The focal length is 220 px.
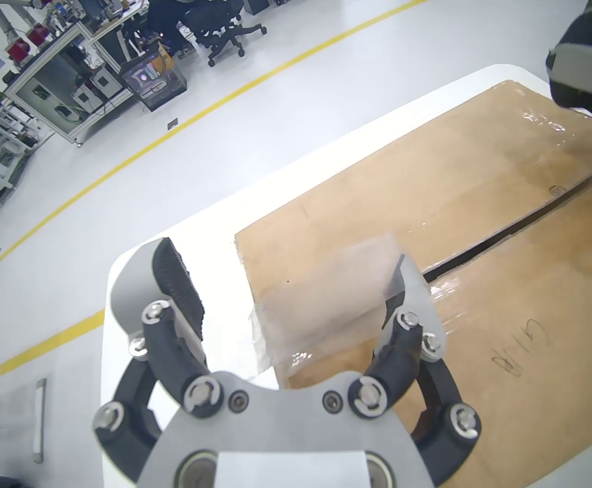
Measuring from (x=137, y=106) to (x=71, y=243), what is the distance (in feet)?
5.716

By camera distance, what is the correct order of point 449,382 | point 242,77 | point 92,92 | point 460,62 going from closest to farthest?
point 449,382, point 460,62, point 242,77, point 92,92

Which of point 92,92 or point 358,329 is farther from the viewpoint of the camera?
point 92,92

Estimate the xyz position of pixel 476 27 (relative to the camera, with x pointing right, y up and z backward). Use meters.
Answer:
(1.267, 1.483, -1.293)

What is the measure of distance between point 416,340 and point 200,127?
7.059 feet

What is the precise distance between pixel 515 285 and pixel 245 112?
1922 mm

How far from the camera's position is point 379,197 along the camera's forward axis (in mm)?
183

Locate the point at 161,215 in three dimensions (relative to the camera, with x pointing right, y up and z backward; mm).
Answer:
(-888, 218, -1512)

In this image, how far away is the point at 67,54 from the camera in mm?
2204

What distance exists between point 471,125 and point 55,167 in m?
4.153

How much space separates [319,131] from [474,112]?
1296 mm

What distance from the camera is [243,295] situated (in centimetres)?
37.7

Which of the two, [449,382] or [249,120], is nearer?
[449,382]

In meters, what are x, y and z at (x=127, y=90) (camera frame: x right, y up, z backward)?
(-1.802, 1.739, -2.312)

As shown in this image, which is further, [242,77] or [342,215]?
[242,77]

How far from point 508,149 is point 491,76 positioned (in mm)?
405

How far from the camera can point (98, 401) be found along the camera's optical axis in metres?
1.085

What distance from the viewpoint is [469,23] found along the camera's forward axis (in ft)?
4.364

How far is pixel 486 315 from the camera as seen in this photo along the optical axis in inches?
5.06

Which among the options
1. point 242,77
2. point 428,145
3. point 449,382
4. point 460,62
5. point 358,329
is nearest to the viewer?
point 449,382

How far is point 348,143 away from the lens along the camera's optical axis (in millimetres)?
429

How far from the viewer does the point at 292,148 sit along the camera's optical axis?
53.14 inches

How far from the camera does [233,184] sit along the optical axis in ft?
4.562
